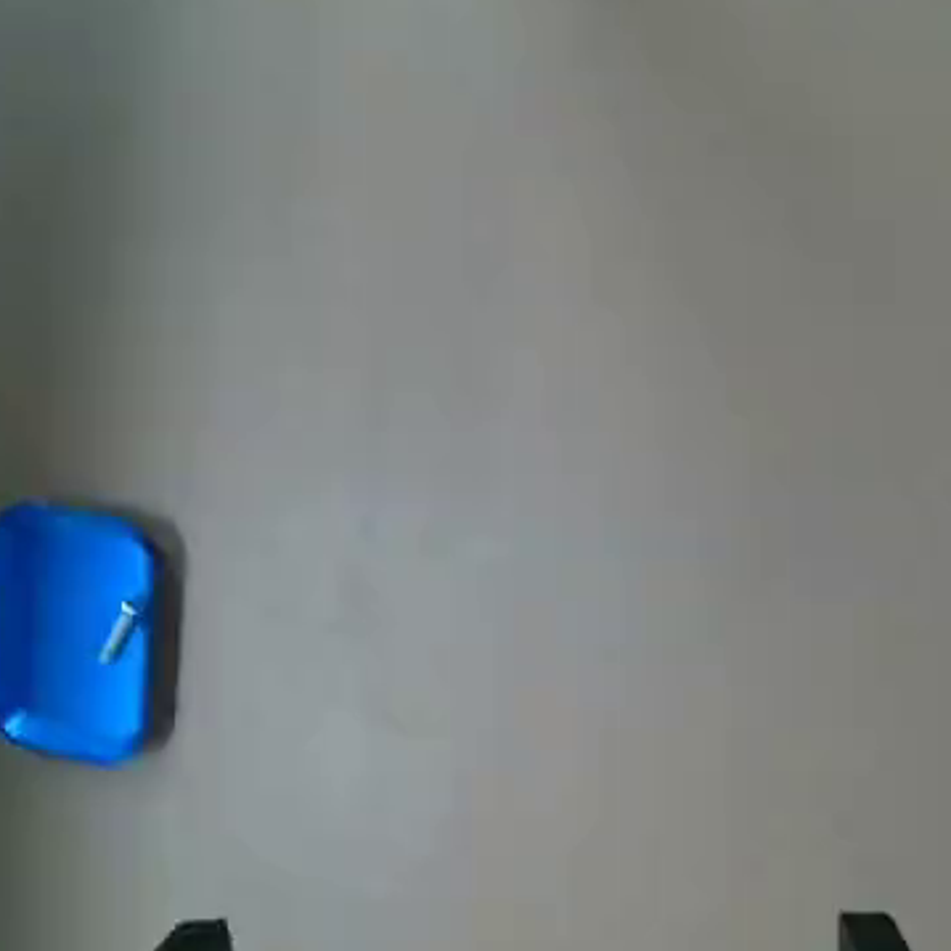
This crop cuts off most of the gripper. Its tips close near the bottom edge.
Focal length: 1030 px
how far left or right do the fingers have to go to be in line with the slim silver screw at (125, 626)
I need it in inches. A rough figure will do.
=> 8 left
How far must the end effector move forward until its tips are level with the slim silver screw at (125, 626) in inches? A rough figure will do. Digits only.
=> 11
